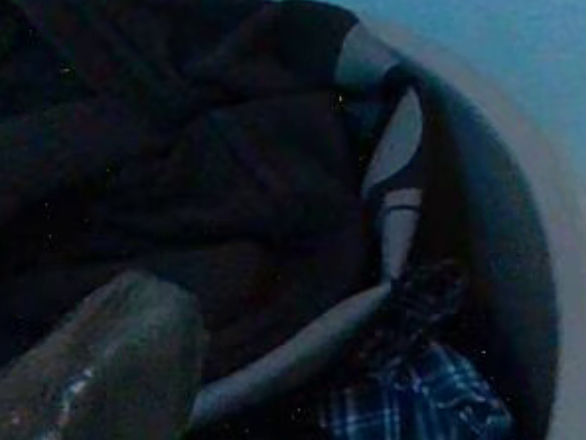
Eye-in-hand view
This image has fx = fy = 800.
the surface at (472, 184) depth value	265 mm
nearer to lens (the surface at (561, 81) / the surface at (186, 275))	the surface at (186, 275)
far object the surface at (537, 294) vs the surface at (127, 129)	the surface at (127, 129)
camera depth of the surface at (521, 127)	249 mm
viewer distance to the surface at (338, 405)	265 mm
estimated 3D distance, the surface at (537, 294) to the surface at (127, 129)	148 mm
